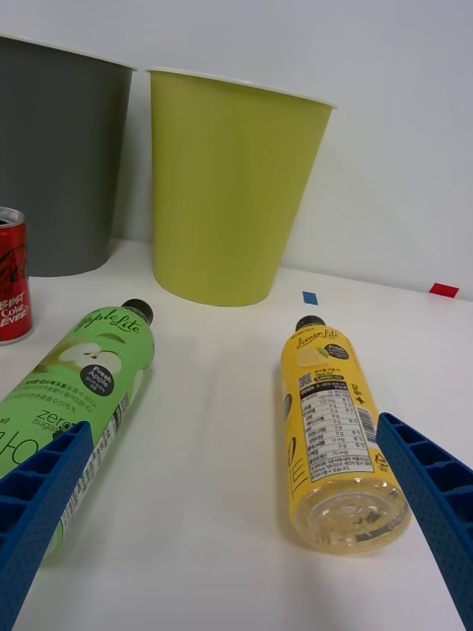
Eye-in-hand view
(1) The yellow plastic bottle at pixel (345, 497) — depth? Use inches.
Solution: 7.5 inches
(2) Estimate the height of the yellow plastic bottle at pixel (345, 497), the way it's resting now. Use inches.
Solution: 2.5 inches
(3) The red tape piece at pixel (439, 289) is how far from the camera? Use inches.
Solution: 24.7 inches
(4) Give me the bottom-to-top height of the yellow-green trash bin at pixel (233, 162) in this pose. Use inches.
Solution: 8.7 inches
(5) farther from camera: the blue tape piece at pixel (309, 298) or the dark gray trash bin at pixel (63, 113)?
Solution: the blue tape piece
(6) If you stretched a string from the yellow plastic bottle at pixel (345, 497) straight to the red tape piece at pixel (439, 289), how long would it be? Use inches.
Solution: 21.1 inches
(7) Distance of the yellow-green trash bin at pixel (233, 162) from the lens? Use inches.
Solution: 14.4 inches
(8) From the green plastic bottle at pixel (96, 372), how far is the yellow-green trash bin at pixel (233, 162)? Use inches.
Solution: 9.5 inches
